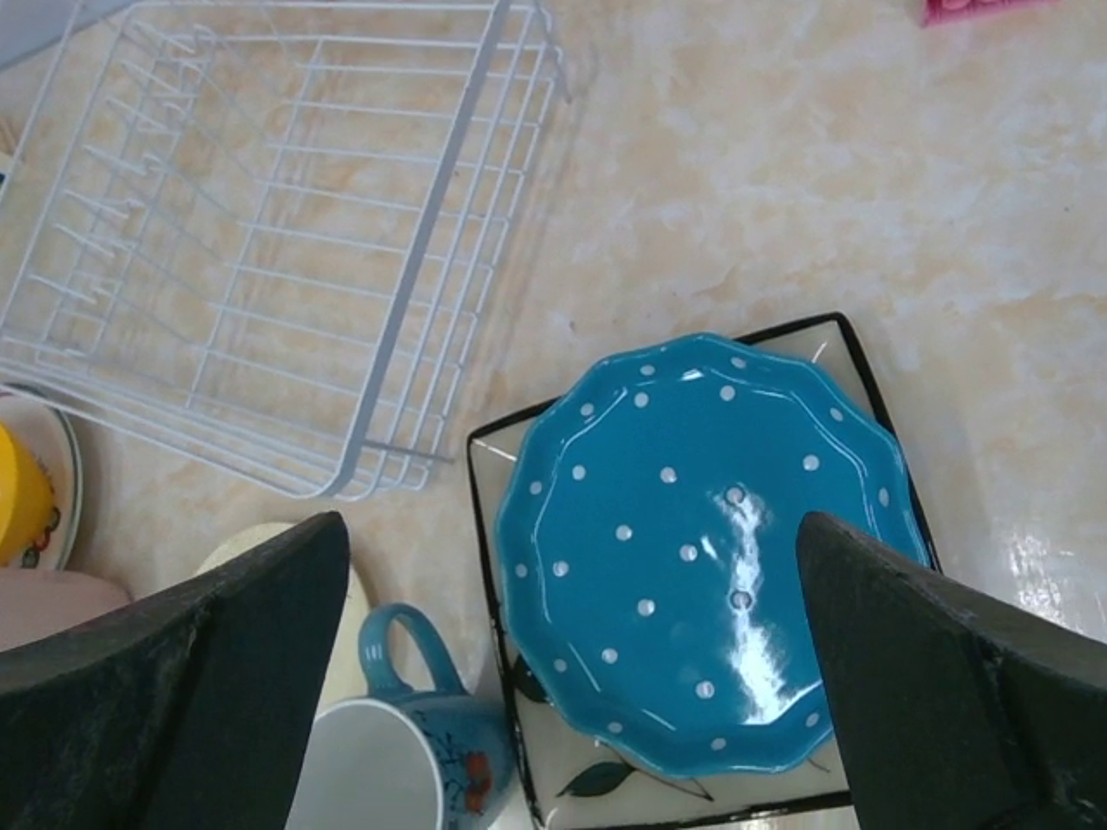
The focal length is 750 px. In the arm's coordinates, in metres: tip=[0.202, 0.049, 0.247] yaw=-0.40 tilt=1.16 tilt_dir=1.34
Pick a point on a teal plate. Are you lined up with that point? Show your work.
Teal plate: pixel (706, 440)
Going straight down, the gripper lands at: (746, 578)
Gap right in the picture: about -0.015 m
Gap up in the picture: about 0.064 m
Picture right, in the arm's axes = (cos(yaw), sin(yaw)) = (cos(-0.40), sin(-0.40)) = (0.921, -0.389)
Picture up, in the arm's axes = (-sin(yaw), cos(yaw)) = (0.389, 0.921)
Move = gap right * picture right + gap up * picture up = -0.015 * (0.921, -0.389) + 0.064 * (0.389, 0.921) = (0.011, 0.065) m
Target = tip + move = (0.202, 0.049) + (0.011, 0.065) = (0.213, 0.114) m
Length of the move = sqrt(0.011^2 + 0.065^2) = 0.066 m
Lined up (within 0.02 m)? 0.066 >= 0.02, so no
